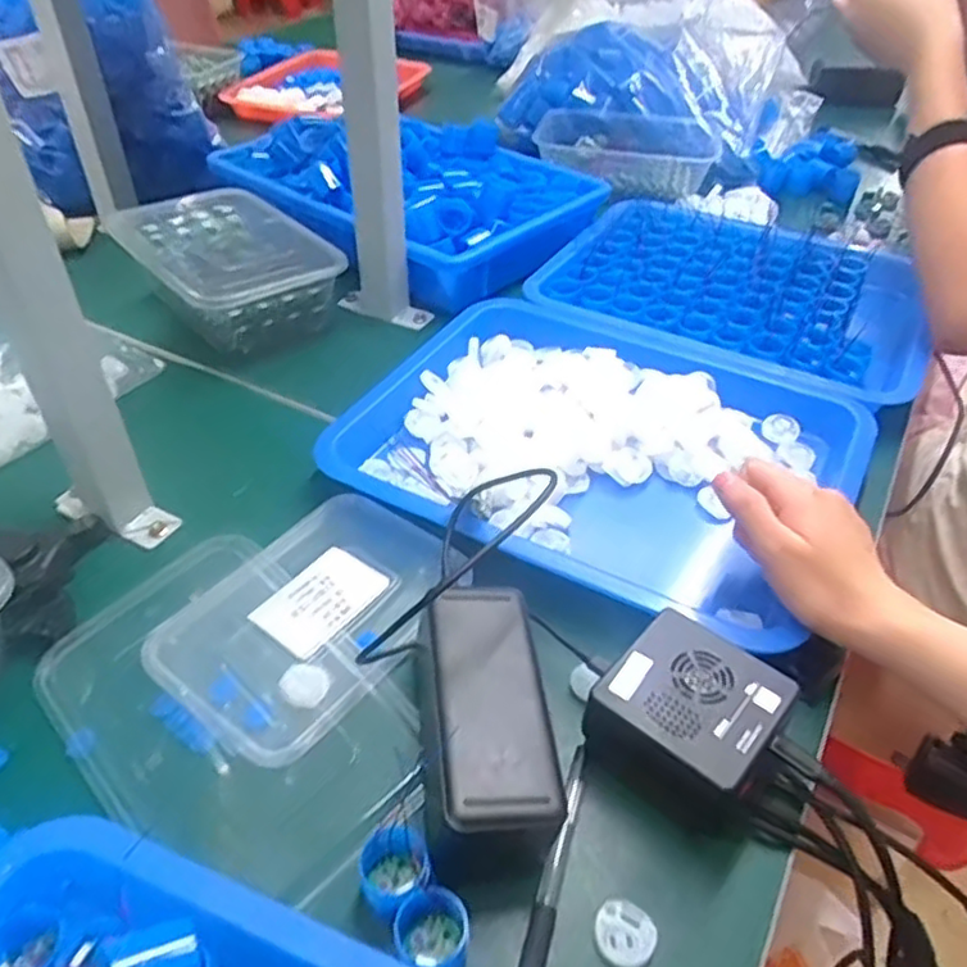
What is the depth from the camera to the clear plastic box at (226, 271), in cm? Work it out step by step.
Edge pixels: (129, 208), (317, 330)
Actual size parallel to the image plane ≈ 19.8 cm
Size in the image = √((317 - 129)² + (330 - 208)²) = 224 px
Focal length ≈ 790 px
Distance = focal length · actual size / size in the image = 790 · 19.8 / 224 = 69.8 cm
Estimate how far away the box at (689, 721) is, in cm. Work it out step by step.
Edge pixels: (604, 673), (776, 775)
Actual size parallel to the image plane ≈ 9.8 cm
Size in the image = √((776 - 604)² + (775 - 673)²) = 200 px
Distance = focal length · actual size / size in the image = 790 · 9.8 / 200 = 38.7 cm
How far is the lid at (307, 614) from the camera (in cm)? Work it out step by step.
Edge pixels: (205, 729), (416, 526)
Actual size parallel to the image plane ≈ 17.0 cm
Size in the image = √((416 - 205)² + (729 - 526)²) = 293 px
Distance = focal length · actual size / size in the image = 790 · 17.0 / 293 = 45.8 cm
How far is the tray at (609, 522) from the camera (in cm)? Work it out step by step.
Edge pixels: (311, 450), (808, 638)
Actual size parallel to the image plane ≈ 38.3 cm
Size in the image = √((808 - 311)² + (638 - 450)²) = 531 px
Distance = focal length · actual size / size in the image = 790 · 38.3 / 531 = 57.0 cm
